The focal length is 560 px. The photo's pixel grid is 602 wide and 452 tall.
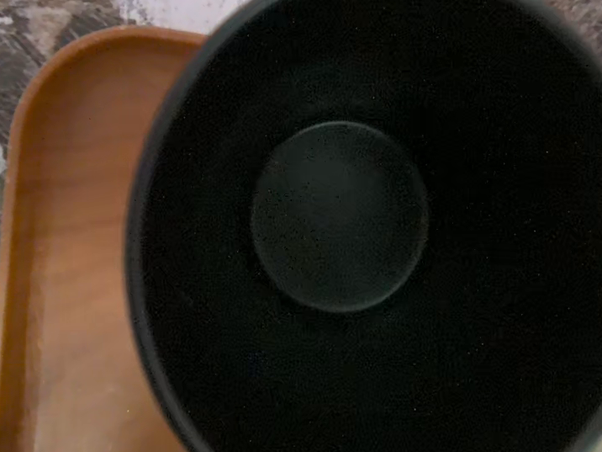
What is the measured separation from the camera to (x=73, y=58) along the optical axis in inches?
6.82

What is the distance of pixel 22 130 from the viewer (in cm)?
17.4

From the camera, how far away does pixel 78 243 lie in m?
0.186

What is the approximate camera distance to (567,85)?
9.3 cm

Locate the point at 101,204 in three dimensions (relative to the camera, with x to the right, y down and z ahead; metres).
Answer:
(-0.059, -0.006, 0.186)

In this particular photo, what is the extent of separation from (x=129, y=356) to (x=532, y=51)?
5.87 inches

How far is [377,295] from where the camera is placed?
0.178 m

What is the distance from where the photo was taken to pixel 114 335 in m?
0.189

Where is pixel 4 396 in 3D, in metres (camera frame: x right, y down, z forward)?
(-0.084, 0.046, 0.183)

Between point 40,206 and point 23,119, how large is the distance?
2.5 cm

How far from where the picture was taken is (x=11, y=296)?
0.597ft

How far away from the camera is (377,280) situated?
0.178 metres

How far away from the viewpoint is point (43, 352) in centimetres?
18.8

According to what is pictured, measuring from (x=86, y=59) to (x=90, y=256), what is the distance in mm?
55

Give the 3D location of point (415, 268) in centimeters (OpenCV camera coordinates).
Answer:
(3.7, 1.2, 17.4)
